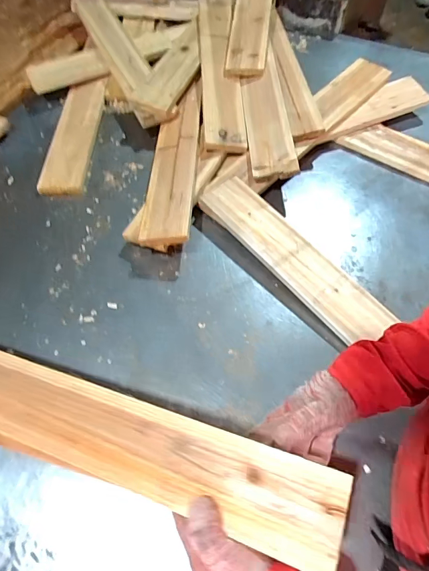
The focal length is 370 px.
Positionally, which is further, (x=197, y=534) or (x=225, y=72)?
(x=225, y=72)

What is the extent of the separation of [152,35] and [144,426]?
909 millimetres

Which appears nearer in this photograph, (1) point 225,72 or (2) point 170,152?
(2) point 170,152

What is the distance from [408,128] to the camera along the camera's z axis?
0.765 m

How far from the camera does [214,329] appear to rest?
1.848 ft

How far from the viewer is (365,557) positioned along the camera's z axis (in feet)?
1.409

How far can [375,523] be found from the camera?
1.451 feet

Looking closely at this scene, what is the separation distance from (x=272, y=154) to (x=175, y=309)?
0.318 metres

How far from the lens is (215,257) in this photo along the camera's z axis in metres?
0.628

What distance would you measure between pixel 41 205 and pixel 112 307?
10.19 inches

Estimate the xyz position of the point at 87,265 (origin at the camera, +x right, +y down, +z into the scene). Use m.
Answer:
(-0.212, -0.034, 0.623)

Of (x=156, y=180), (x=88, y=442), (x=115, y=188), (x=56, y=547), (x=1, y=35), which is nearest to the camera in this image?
(x=88, y=442)

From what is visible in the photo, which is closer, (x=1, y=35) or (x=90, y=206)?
(x=90, y=206)

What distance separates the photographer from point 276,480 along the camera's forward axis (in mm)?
325

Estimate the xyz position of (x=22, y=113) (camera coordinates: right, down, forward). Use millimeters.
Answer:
(-404, -361, 788)

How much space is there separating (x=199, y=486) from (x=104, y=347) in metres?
0.276

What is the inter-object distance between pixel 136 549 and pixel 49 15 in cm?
124.0

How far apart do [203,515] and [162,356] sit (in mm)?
256

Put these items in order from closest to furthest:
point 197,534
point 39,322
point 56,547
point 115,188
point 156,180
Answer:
point 197,534 < point 56,547 < point 39,322 < point 156,180 < point 115,188

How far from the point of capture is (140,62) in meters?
0.833

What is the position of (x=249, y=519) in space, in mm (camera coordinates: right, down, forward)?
(30, 199, 319)

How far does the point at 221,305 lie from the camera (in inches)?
22.87

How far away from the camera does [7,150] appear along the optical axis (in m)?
0.738
